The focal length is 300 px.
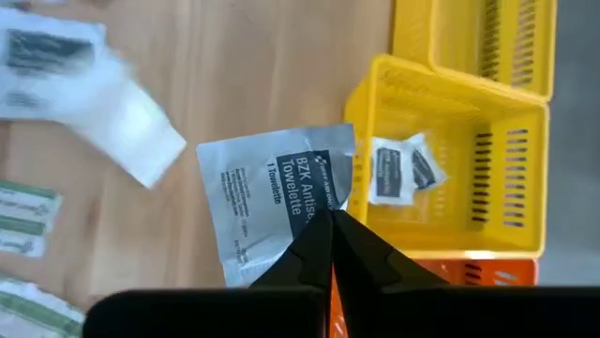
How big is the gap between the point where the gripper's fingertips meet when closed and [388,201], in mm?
119

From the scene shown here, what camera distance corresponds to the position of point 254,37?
0.202 metres

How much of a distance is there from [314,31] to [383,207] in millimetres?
138

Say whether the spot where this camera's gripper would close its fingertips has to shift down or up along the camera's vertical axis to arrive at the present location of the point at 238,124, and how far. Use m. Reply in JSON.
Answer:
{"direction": "up", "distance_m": 0.048}

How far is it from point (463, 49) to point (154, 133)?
0.257 metres

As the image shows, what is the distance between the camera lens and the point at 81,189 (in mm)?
166

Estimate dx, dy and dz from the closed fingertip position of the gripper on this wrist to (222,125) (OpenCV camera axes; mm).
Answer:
(-64, -47, 85)

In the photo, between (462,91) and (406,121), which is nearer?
(462,91)

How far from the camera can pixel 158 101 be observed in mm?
181

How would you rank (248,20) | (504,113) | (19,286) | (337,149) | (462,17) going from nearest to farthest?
(337,149) → (19,286) → (248,20) → (504,113) → (462,17)

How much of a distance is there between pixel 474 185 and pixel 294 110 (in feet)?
0.558

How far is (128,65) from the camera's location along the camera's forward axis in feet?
0.574

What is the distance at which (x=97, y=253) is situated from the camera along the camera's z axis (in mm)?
169

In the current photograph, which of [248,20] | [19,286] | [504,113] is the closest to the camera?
[19,286]

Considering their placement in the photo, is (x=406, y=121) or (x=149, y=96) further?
(x=406, y=121)

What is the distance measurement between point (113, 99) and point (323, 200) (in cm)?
14.1

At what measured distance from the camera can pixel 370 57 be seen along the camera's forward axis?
234mm

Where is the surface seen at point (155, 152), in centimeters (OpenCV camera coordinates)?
(-8.9, -1.0, 17.7)

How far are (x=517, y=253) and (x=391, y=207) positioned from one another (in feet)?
0.286

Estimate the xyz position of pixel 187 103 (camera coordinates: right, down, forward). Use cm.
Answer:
(-7.4, -4.0, 18.6)

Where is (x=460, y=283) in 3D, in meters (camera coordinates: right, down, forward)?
(0.132, 0.097, 0.258)

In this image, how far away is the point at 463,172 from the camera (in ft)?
0.853

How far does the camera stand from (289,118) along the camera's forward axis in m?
0.210

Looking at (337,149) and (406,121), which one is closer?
(337,149)

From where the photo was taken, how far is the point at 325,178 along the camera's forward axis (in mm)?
110

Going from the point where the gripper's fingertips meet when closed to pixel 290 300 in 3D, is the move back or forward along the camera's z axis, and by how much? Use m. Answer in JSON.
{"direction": "back", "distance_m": 0.075}

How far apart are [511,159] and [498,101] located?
50 mm
